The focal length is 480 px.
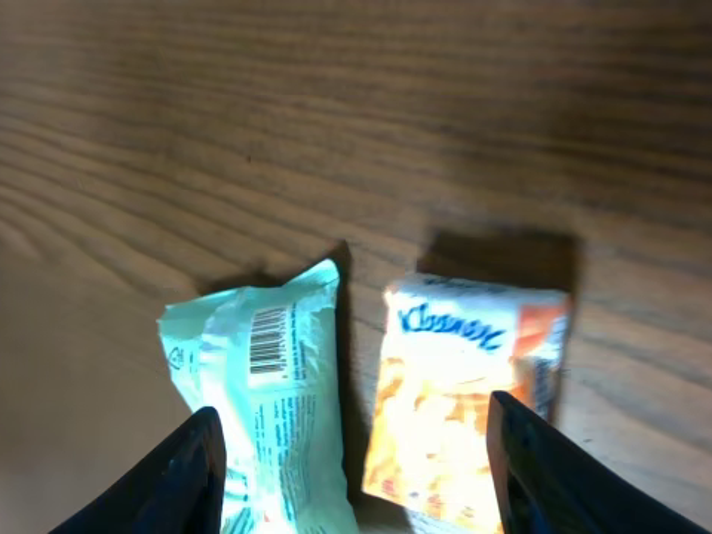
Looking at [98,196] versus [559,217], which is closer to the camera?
[559,217]

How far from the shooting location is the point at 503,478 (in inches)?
3.40

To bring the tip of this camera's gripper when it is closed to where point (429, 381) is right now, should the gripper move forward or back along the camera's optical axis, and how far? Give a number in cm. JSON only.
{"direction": "forward", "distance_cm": 4.4}

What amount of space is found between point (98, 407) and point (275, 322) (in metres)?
0.155

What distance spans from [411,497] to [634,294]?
91mm

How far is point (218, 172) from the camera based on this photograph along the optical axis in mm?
206

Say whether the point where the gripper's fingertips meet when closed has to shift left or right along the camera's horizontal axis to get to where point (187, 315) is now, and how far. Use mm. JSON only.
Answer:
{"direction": "left", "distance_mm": 67}

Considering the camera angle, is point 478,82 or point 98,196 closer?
point 478,82

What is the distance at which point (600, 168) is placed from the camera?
0.144 m

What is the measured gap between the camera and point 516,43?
0.492 feet

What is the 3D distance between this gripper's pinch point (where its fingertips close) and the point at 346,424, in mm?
102

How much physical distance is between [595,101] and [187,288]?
0.585 ft

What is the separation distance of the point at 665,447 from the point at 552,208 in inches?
3.10

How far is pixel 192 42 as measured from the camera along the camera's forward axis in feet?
0.672

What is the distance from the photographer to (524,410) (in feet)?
0.275

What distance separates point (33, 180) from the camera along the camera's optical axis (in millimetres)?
264

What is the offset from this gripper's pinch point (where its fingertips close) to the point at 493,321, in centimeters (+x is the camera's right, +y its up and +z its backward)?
(4.0, 2.0, -3.6)

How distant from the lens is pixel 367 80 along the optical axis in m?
0.173

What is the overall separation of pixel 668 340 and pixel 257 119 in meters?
0.163

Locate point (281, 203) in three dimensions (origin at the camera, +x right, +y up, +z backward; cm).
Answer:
(-3.0, 2.6, -19.4)

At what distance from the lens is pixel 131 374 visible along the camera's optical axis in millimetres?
245

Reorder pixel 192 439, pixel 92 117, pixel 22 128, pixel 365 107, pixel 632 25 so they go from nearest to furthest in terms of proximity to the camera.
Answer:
pixel 192 439 → pixel 632 25 → pixel 365 107 → pixel 92 117 → pixel 22 128

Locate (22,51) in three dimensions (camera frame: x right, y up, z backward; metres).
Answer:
(-0.183, 0.119, -0.256)

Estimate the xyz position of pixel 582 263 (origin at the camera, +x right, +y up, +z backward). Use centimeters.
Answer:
(6.9, 0.1, -14.9)

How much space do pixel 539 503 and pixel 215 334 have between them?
5.24 inches

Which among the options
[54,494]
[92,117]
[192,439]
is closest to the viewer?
[192,439]

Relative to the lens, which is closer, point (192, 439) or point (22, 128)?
point (192, 439)
